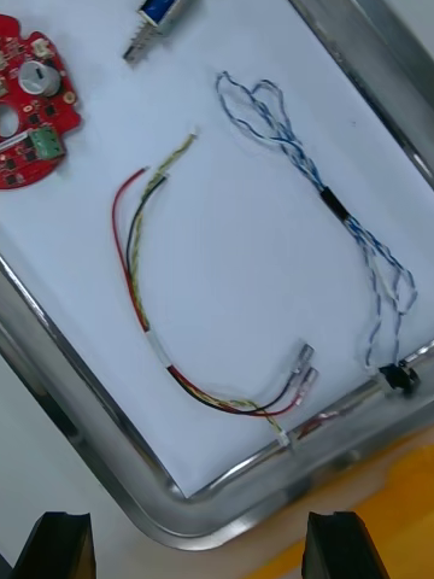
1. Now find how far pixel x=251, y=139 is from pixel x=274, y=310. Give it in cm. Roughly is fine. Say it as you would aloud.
Nine centimetres.
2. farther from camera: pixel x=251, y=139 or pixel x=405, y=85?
Pixel x=251, y=139.
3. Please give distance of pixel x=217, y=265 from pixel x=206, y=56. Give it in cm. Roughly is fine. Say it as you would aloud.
Eleven centimetres.
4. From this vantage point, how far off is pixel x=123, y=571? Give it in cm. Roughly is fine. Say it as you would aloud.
Thirty-one centimetres.
